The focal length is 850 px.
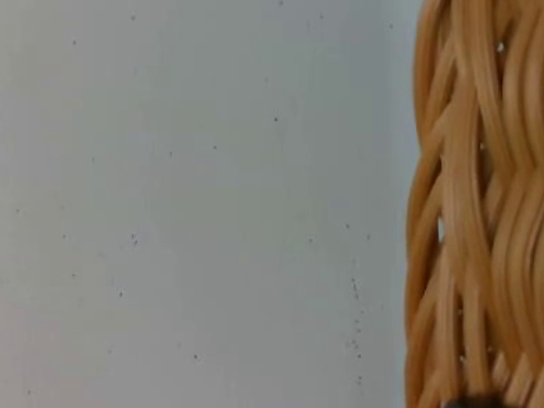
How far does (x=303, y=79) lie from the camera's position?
1.012 ft

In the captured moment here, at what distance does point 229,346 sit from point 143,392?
3.4 cm

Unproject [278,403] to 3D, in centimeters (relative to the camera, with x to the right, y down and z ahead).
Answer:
(0.2, 7.1, 30.3)

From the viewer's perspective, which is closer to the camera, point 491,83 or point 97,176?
point 491,83

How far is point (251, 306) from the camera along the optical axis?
0.297 metres

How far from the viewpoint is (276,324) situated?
0.302 m

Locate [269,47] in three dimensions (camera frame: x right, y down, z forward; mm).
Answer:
(-1, -55, 300)

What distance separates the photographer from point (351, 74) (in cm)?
32.0

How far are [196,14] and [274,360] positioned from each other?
123 mm

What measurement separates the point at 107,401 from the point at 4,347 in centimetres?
3.8

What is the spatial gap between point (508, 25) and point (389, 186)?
0.216 metres

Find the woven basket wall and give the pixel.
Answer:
(536, 172)

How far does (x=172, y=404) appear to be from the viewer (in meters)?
0.282

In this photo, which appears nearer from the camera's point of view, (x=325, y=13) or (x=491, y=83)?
(x=491, y=83)

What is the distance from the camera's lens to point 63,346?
263mm

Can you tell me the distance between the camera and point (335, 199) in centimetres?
31.6

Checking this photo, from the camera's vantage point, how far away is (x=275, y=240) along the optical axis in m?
0.302
